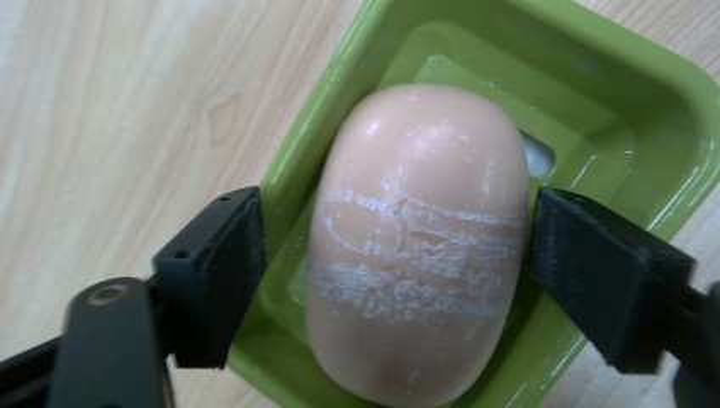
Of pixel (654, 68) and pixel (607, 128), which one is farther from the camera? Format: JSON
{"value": "pixel (607, 128)"}
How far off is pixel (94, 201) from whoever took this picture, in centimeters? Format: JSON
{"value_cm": 15.2}
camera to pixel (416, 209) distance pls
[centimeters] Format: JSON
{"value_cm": 7.7}
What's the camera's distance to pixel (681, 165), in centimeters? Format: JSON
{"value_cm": 8.2}
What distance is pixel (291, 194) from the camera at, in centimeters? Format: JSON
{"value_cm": 9.7}
